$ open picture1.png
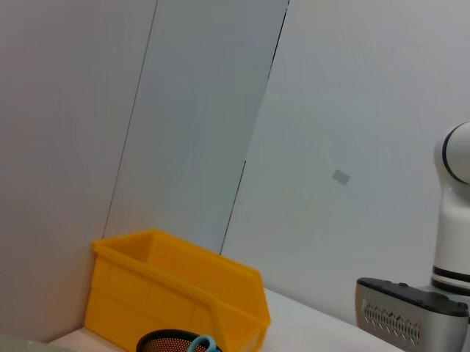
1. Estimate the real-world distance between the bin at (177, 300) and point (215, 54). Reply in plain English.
I get 388 mm.
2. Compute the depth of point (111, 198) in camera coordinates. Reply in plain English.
Maybe 572 mm.
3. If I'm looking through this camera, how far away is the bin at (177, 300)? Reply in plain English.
I'd say 521 mm.
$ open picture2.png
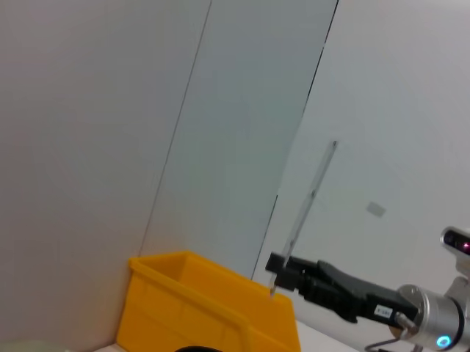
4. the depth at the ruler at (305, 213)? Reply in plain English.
Somewhere near 917 mm.
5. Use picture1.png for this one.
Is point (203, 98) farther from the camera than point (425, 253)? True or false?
false
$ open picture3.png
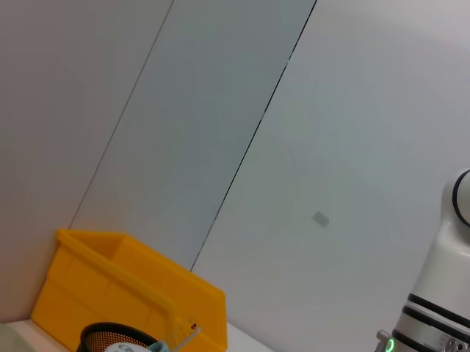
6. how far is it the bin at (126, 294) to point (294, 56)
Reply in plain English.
About 624 mm apart.
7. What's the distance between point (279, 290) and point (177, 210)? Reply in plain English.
My estimate is 267 mm.
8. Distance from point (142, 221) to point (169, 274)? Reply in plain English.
Around 112 mm, point to point.
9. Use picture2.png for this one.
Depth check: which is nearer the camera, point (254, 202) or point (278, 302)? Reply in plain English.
Point (278, 302) is in front.
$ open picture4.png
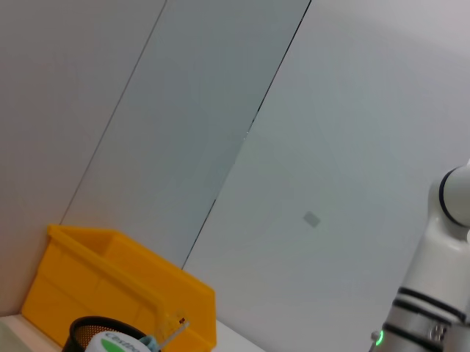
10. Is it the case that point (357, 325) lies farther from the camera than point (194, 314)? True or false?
true
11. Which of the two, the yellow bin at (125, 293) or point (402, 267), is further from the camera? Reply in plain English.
Point (402, 267), it's more distant.
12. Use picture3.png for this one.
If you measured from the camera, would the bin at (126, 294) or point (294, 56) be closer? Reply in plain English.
The bin at (126, 294), it seems.
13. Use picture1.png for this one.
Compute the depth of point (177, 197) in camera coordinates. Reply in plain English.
726 mm, roughly.
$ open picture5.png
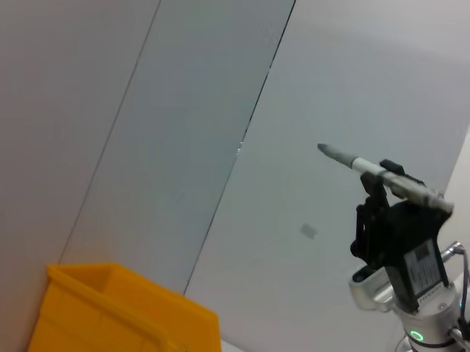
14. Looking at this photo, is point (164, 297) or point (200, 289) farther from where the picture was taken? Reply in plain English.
I think point (200, 289).
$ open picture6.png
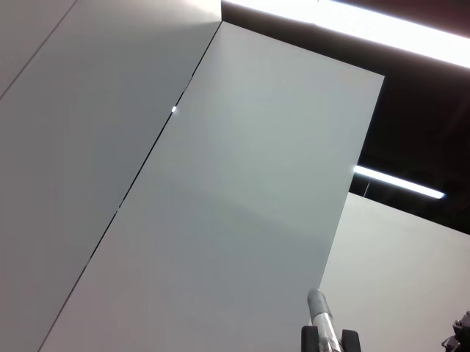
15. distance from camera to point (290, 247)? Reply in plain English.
It's about 841 mm away.
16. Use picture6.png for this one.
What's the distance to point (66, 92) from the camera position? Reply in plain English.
I'd say 577 mm.
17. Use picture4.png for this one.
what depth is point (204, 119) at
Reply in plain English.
It's about 761 mm away.
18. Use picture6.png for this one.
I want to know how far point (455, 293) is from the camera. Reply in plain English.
Roughly 3040 mm from the viewpoint.
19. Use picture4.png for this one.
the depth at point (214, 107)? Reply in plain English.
I'd estimate 777 mm.
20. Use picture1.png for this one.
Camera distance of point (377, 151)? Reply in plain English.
Looks like 849 mm.
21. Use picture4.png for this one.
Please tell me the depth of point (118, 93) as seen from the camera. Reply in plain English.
That's 555 mm.
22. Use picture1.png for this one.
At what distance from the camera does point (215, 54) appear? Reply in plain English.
I'd estimate 707 mm.
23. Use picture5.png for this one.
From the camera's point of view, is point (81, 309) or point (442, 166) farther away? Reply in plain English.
Point (442, 166) is more distant.
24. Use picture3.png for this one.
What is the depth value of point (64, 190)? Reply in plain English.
Approximately 524 mm.
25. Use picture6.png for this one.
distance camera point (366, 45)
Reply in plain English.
That's 2969 mm.
